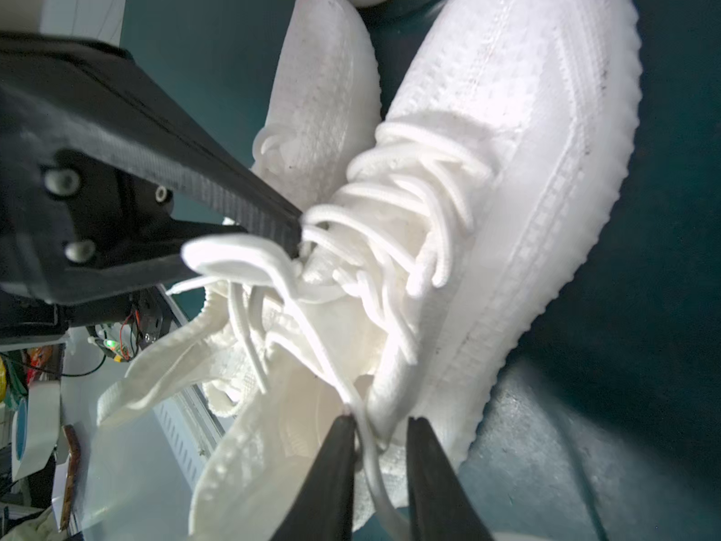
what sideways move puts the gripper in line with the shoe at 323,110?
Left 26 mm.
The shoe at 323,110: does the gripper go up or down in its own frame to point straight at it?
Up.
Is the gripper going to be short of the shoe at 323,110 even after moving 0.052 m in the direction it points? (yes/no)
Yes.
